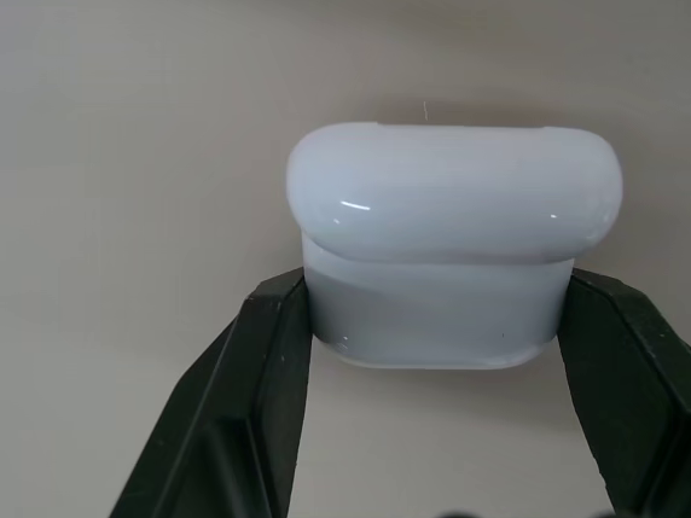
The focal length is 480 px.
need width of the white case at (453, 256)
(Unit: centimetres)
4.7
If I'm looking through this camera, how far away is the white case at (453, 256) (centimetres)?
7.7
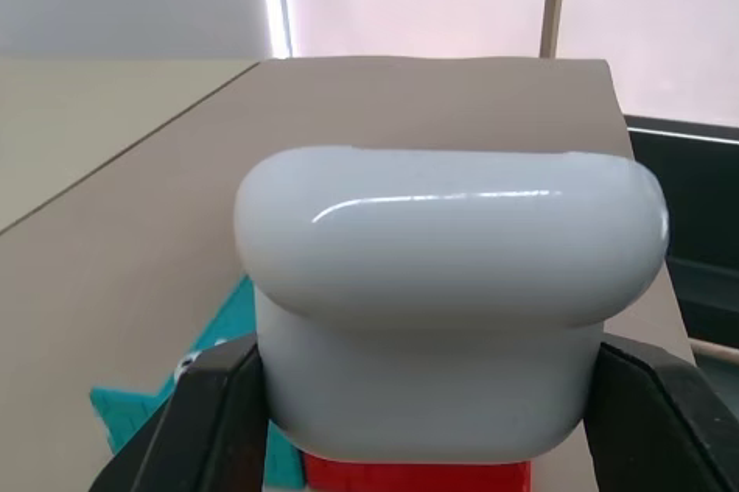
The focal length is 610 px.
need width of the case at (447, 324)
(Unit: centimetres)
4.8
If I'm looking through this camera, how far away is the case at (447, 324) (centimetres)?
7.5
